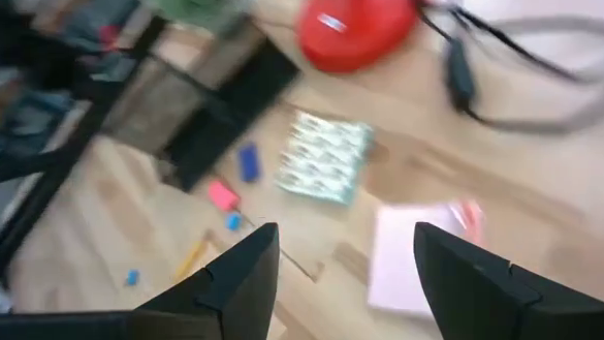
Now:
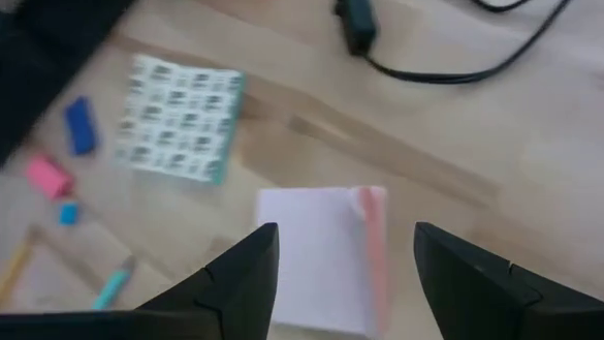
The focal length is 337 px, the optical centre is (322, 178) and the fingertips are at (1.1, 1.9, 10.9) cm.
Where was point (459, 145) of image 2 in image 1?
[548, 177]
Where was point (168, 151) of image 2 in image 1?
[312, 178]
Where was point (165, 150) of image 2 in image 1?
[310, 178]
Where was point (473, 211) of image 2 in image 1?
[561, 231]
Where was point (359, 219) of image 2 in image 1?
[461, 233]
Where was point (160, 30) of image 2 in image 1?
[313, 98]
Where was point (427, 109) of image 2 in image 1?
[520, 149]
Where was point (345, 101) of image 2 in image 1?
[451, 145]
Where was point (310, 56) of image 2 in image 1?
[423, 113]
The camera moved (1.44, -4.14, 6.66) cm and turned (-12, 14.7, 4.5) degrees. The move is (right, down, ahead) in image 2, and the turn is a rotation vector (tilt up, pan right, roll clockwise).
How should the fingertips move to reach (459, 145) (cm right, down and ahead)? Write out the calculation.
Same point in image 1: (548, 177)
Lens distortion: small
Without the rotation = (548, 177) rotated by (12, -14.7, -4.5) degrees = (440, 97)
Shift in y = 97 - 145 = -48 px
Pixels from centre = 97 - 178 = -81 px
Depth = (focal length * move down - pixels from centre * move ahead) / shift = (337 * (-4.14) - (-81) * 6.66) / (-48) = (-1395.18 - (-539.46)) / (-48) = -855.72 / (-48) = 17.8 cm
Right of the camera = (x - centre x) * depth / focal length = (459 - 322) * 17.8 / 337 = 7.2 cm
Down from the camera = (y - centre y) * depth / focal length = (145 - 178) * 17.8 / 337 = -1.7 cm
From the fingertips = (right, down, depth) - fingertips = (7.2, -1.7, 17.8) - (1.1, 1.9, 10.9) = (6.1, -3.6, 6.9) cm
Would the fingertips close on that exact spot? no
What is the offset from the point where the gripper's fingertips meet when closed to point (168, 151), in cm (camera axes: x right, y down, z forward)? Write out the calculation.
Same point in image 1: (312, 178)
Lens distortion: small
Without the rotation = (312, 178) rotated by (12, -14.7, -4.5) degrees = (218, 109)
Shift in x = 218 - 168 = 50 px
Pixels from centre = 218 - 322 = -104 px
Depth = (focal length * move right - pixels from centre * move ahead) / shift = (337 * 1.44 - (-104) * 6.66) / 50 = (485.28 - (-692.64)) / 50 = 1177.92 / 50 = 23.6 cm
Right of the camera = (x - centre x) * depth / focal length = (168 - 322) * 23.6 / 337 = -10.8 cm
Down from the camera = (y - centre y) * depth / focal length = (151 - 178) * 23.6 / 337 = -1.9 cm
From the fingertips = (right, down, depth) - fingertips = (-10.8, -1.9, 23.6) - (1.1, 1.9, 10.9) = (-11.9, -3.8, 12.7) cm
Would the fingertips close on that exact spot? no
